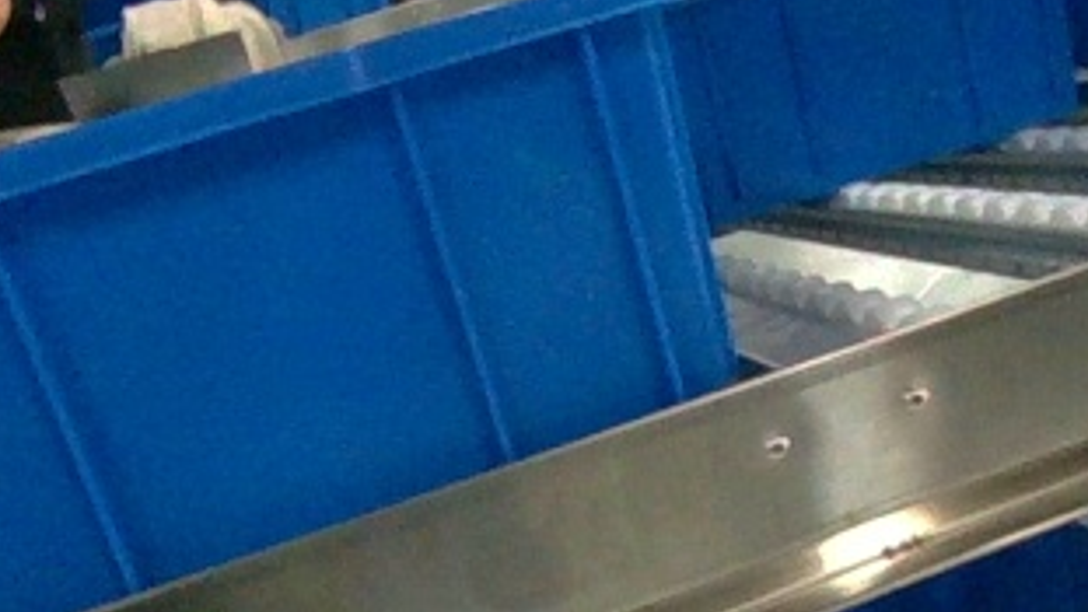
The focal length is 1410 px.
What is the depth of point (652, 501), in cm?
49.6
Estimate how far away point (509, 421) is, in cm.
48.9
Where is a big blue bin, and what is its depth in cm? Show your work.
Position in the image: (57, 375)
Edge pixels: (132, 114), (260, 546)
Span in the image = sqrt((260 - 132)^2 + (546 - 114)^2) = 451 px
Actual span ≈ 14.6 cm
Distance = focal length * actual span / span in the image = 1410 * 14.6 / 451 = 45.6 cm
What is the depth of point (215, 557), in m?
0.474
